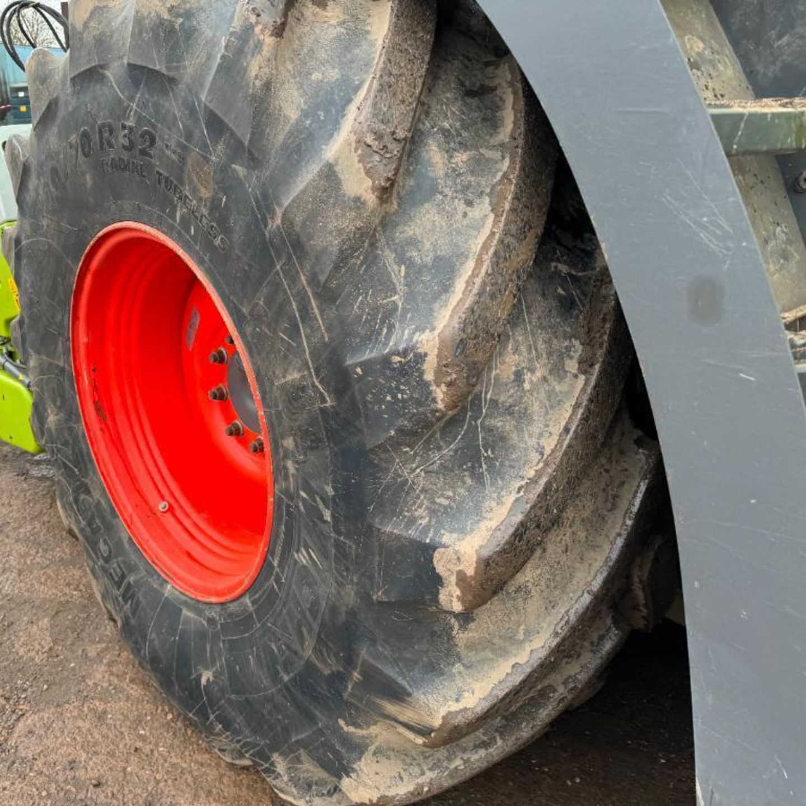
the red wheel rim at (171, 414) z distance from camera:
11.1 feet
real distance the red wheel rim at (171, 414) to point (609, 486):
4.2 feet
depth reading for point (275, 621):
9.0 feet
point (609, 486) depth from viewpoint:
8.0 feet
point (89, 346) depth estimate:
10.7 feet
